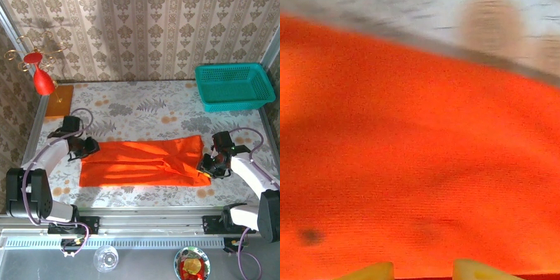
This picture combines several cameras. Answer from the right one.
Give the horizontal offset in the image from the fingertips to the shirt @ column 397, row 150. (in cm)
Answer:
Left: 1.1 centimetres.
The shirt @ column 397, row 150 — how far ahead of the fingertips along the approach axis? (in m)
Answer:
0.061 metres.
